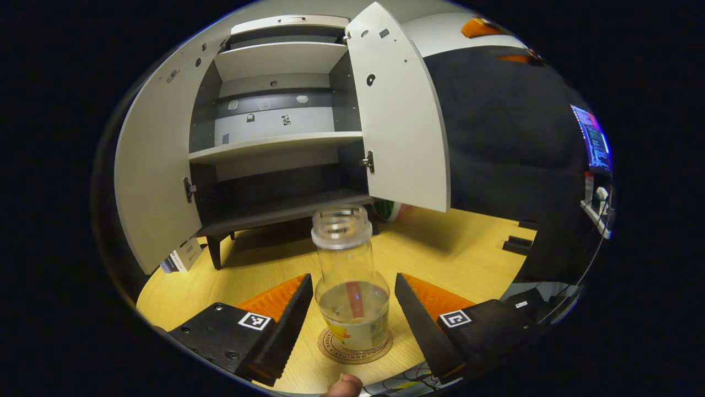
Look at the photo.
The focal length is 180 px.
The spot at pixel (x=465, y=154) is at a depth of 85.8 cm.
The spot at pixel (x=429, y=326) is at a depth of 6.3 cm.
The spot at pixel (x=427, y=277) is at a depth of 26.4 cm.
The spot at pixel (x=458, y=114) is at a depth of 82.0 cm.
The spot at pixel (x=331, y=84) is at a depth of 59.7 cm.
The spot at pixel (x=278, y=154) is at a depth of 57.7 cm.
